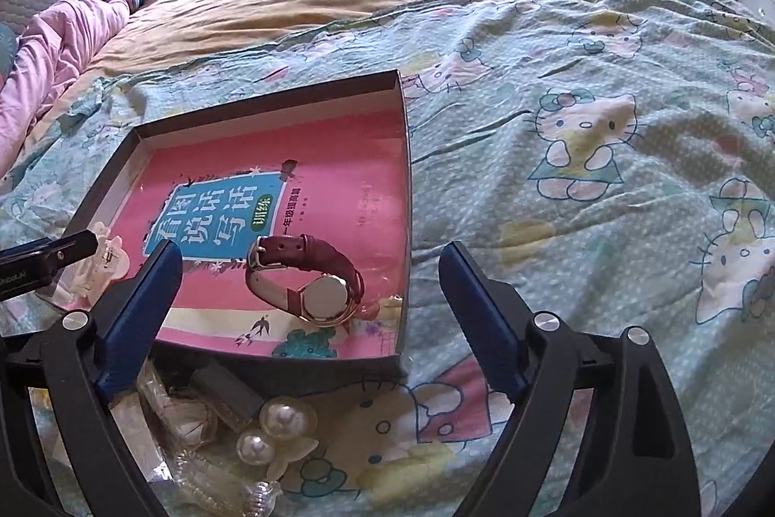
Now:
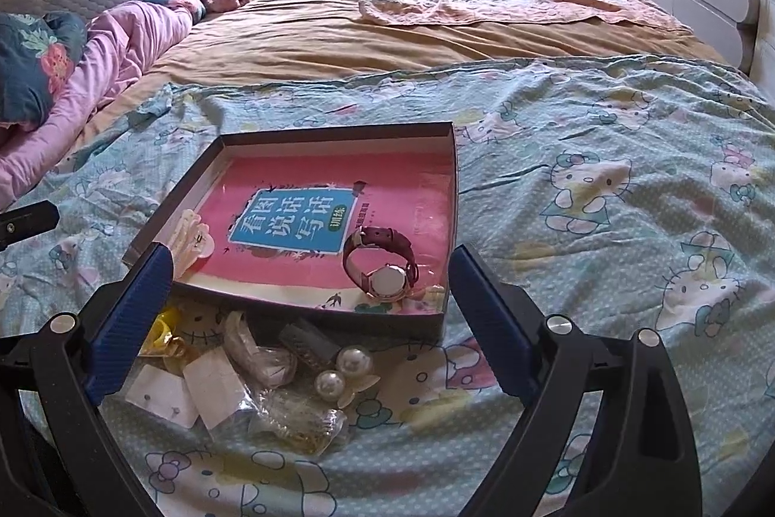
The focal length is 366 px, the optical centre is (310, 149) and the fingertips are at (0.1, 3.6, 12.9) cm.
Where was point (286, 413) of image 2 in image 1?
[209, 482]
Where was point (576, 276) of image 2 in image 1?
[589, 262]
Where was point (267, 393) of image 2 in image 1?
[186, 455]
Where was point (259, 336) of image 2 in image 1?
[170, 382]
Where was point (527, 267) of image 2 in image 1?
[519, 256]
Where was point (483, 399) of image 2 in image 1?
[469, 459]
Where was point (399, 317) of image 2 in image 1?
[332, 359]
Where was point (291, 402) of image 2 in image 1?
[215, 468]
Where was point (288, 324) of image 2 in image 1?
[197, 370]
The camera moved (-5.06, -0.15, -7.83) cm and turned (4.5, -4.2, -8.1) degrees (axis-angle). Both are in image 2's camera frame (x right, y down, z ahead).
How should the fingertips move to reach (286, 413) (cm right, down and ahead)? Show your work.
Same point in image 1: (209, 482)
Lens distortion: too large to triangulate
Estimated depth ~ 18.9 cm
Right of the camera ~ -1.5 cm
Down from the camera ~ 16.9 cm
Offset = (right, down, depth) - fingertips = (-1.5, 16.9, 18.9) - (0.1, 3.6, 12.9) = (-1.6, 13.3, 6.0) cm
Would the fingertips close on that exact spot? no
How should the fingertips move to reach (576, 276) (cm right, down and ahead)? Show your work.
Same point in image 1: (589, 262)
Lens distortion: large, but it has little effect on this depth
With the camera's turn undone = (589, 262) rotated by (-4.5, 4.2, 8.1) degrees = (621, 347)
Parallax in y = 347 - 276 = 71 px
Pixels from centre = 347 - 149 = 198 px
Depth = (focal length * move down - pixels from centre * move ahead) / parallax = (366 * (-0.15) - 198 * (-7.83)) / 71 = (-54.9 - (-1550.34)) / 71 = 1495.44 / 71 = 21.1 cm
Right of the camera ~ 20.4 cm
Down from the camera ~ 9.7 cm
Offset = (right, down, depth) - fingertips = (20.4, 9.7, 21.1) - (0.1, 3.6, 12.9) = (20.3, 6.1, 8.2) cm
Would the fingertips close on that exact spot? no
